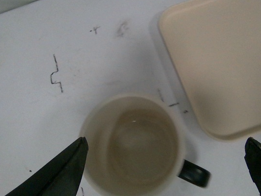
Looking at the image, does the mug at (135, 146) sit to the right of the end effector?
no
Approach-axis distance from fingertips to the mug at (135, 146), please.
Around 11 centimeters to go.
